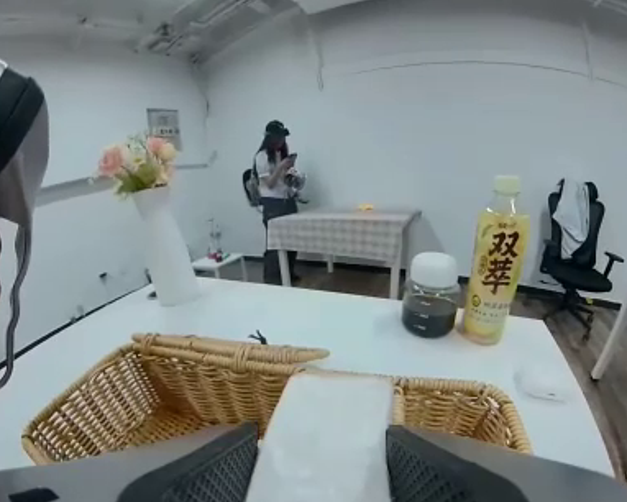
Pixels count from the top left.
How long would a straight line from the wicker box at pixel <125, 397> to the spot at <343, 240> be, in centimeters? Roughly 159.3 centimeters.
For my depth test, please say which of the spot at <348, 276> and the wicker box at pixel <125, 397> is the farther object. It's the spot at <348, 276>.
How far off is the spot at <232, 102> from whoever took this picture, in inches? Depth: 116.4 inches.
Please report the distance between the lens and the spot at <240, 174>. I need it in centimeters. About 315.1 centimeters from the camera.
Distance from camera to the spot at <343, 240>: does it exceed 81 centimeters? yes
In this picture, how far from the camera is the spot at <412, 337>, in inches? Depth: 11.7 inches.
